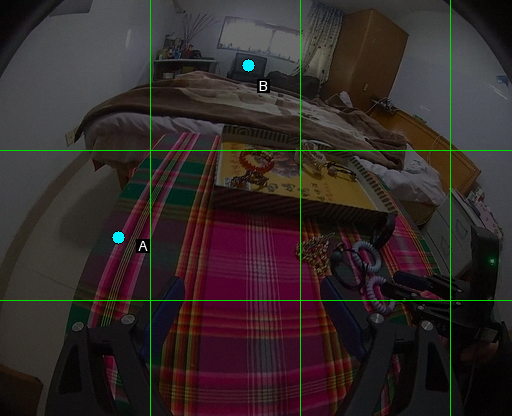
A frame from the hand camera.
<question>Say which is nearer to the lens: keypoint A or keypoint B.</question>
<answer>keypoint A</answer>
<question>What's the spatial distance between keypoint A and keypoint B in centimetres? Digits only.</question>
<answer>273.8</answer>
